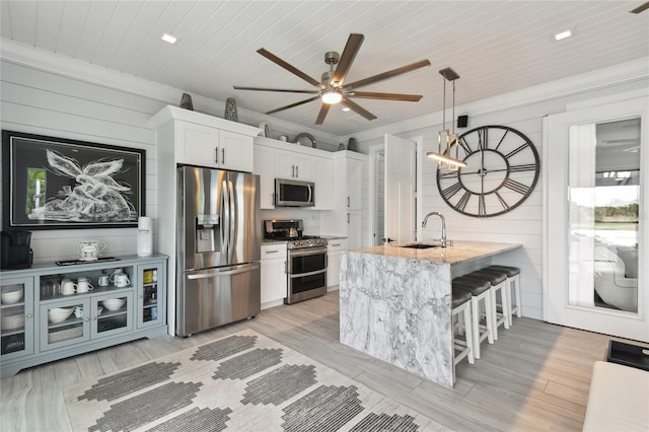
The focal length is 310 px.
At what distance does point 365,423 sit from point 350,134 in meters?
4.69

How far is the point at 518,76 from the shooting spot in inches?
132

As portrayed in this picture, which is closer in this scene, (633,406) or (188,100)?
(633,406)

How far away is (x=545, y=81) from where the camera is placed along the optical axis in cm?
349

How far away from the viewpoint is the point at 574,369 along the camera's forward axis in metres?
2.50

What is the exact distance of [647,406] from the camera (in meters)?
1.32

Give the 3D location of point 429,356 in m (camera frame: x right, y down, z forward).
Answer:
(0.81, 1.08, 2.36)

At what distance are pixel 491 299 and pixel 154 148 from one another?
394cm

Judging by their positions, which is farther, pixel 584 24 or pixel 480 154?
pixel 480 154

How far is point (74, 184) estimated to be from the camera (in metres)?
3.02

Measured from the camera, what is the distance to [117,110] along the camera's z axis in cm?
328

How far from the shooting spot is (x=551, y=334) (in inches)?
127

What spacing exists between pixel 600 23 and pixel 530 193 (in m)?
1.80

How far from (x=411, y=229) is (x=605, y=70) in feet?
8.78

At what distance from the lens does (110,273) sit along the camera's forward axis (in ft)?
10.2

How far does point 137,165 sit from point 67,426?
2.44 meters

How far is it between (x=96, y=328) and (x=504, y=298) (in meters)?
4.11

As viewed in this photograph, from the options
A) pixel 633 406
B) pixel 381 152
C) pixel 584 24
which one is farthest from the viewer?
pixel 381 152

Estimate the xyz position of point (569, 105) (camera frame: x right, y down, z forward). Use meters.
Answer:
(2.74, -1.23, 3.44)

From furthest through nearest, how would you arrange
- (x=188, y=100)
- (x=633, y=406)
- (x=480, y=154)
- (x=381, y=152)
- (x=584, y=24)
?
(x=381, y=152) → (x=480, y=154) → (x=188, y=100) → (x=584, y=24) → (x=633, y=406)

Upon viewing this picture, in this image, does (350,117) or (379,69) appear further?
(350,117)

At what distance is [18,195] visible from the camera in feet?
8.96

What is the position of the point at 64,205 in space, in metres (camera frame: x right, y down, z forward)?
(-2.50, -0.10, 2.95)
